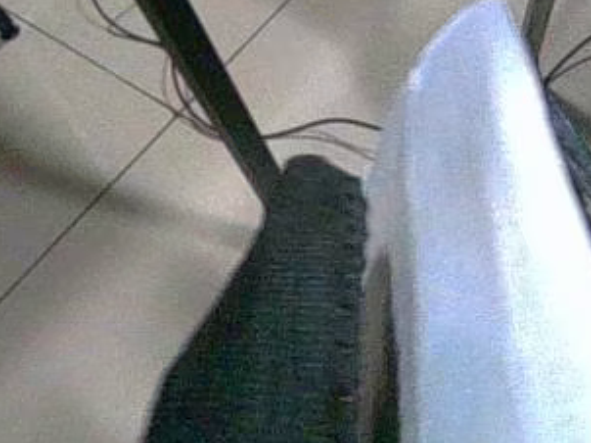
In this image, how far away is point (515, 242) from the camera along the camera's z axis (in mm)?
67

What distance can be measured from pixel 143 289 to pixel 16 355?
142 millimetres

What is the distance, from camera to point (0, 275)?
90.1cm

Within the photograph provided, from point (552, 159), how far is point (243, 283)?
31 mm

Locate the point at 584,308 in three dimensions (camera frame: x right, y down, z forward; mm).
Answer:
(23, 7, 63)

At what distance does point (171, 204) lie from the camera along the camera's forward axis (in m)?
0.888

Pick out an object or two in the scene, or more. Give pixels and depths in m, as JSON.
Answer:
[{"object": "flat white scrap", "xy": [523, 393], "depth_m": 0.060}]

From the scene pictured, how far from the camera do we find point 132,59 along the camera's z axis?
99.8 cm

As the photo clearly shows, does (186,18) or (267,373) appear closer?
(267,373)

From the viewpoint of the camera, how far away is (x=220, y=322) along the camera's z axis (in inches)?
2.68

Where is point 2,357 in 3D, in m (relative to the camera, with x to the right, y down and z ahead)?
(-0.296, 0.135, 0.860)

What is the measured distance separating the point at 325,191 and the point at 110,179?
868mm

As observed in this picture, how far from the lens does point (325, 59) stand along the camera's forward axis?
92.1cm

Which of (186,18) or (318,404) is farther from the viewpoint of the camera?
(186,18)

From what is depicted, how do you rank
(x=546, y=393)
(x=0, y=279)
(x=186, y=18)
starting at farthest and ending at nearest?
1. (x=0, y=279)
2. (x=186, y=18)
3. (x=546, y=393)

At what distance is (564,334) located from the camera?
6.2 centimetres

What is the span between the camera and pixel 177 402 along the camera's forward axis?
0.063 meters

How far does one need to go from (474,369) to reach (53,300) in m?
0.855
